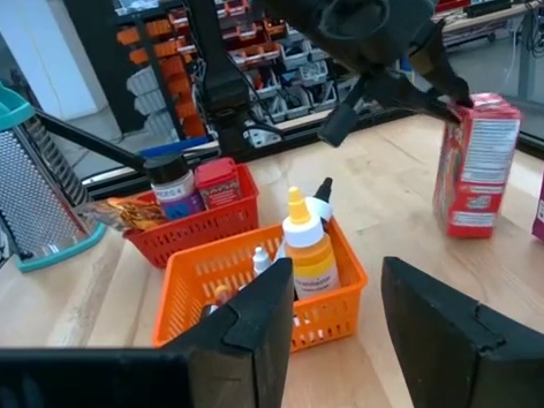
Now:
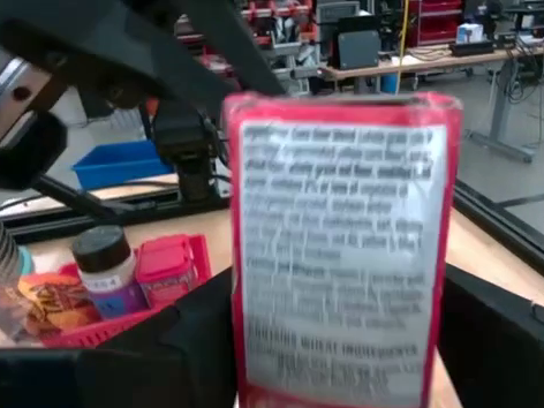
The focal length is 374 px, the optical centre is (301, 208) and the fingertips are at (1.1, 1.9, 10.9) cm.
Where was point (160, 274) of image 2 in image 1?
[215, 181]
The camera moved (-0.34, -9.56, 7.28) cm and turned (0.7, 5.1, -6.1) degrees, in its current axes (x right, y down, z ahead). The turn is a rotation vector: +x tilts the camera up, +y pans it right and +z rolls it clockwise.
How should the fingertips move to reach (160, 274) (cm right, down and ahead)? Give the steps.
Match in image 1: (215, 181)
Lens distortion: small
Without the rotation = (215, 181) rotated by (-0.7, -5.1, 6.1) degrees = (183, 174)
Shift in y = 174 - 274 = -100 px
Pixels from centre = 174 - 208 = -34 px
Depth = (focal length * move down - pixels from centre * move ahead) / shift = (374 * (-9.56) - (-34) * 7.28) / (-100) = (-3575.44 - (-247.52)) / (-100) = -3327.92 / (-100) = 33.3 cm
Right of the camera = (x - centre x) * depth / focal length = (160 - 301) * 33.3 / 374 = -12.6 cm
Down from the camera = (y - centre y) * depth / focal length = (274 - 208) * 33.3 / 374 = 5.9 cm
From the fingertips = (right, down, depth) - fingertips = (-12.6, 5.9, 33.3) - (1.1, 1.9, 10.9) = (-13.7, 4.0, 22.4) cm
Between the fingers? no
